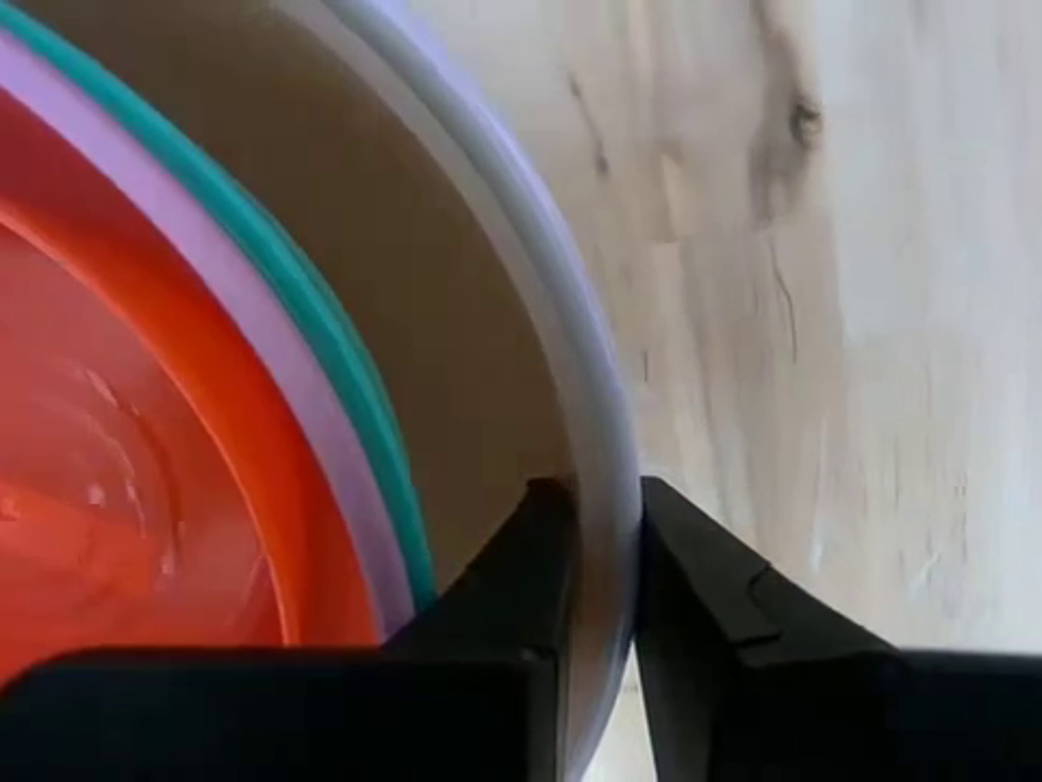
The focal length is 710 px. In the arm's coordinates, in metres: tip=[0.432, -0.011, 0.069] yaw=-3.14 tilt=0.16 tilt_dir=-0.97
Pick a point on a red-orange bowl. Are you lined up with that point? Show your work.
Red-orange bowl: pixel (18, 455)
Going straight down, the gripper lands at: (588, 522)
Gap right in the picture ≈ -0.095 m
Gap up in the picture ≈ 0.008 m
Picture right, in the arm's axes = (cos(yaw), sin(yaw)) = (cos(-3.14), sin(-3.14)) = (-1.000, -0.002)
Picture up, in the arm's axes = (-sin(yaw), cos(yaw)) = (0.002, -1.000)
Move = gap right * picture right + gap up * picture up = -0.095 * (-1.000, -0.002) + 0.008 * (0.002, -1.000) = (0.095, -0.008) m
Target = tip + move = (0.432, -0.011) + (0.095, -0.008) = (0.527, -0.019) m
Distance to move = sqrt(0.095^2 + (-0.008)^2) = 0.095 m
Lined up (within 0.02 m)? 0.095 >= 0.02, so no
